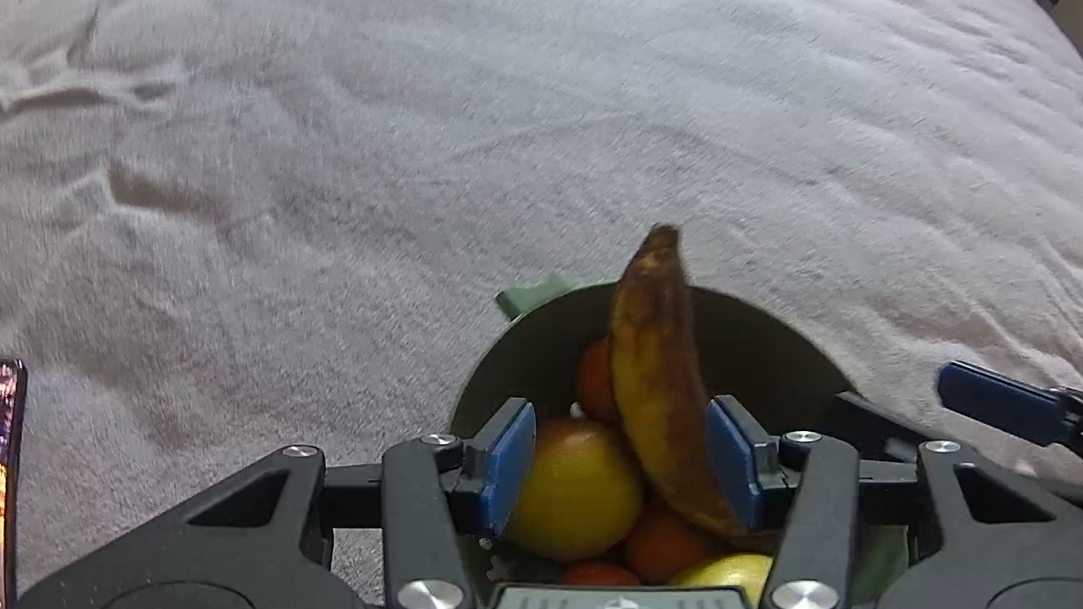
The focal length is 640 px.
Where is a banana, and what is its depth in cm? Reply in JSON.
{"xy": [660, 373], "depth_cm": 23.6}
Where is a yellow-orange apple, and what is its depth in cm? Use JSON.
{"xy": [574, 493], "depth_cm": 23.8}
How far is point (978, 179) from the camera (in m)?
0.550
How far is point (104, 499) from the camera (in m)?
0.206
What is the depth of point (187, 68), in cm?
36.8
